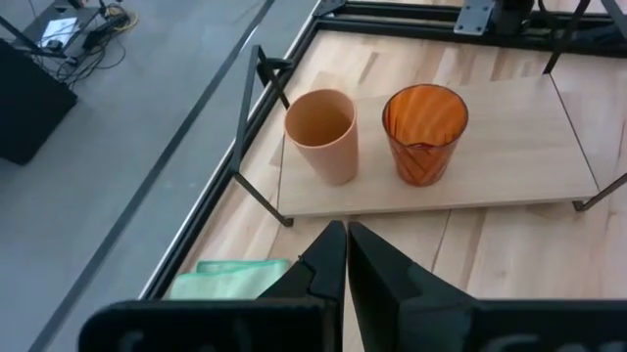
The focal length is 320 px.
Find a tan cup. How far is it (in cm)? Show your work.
Pixel: (320, 118)
Edge pixels: (319, 90), (322, 179)
Span in the image = sqrt((322 - 319)**2 + (179 - 90)**2) = 89 px
True span ~ 11.5 cm
Depth = focal length * true span / span in the image = 320 * 11.5 / 89 = 41.3 cm
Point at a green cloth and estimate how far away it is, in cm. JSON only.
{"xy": [229, 279], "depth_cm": 47.2}
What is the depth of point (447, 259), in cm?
41.7
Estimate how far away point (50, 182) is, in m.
2.024
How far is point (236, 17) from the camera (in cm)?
237.3
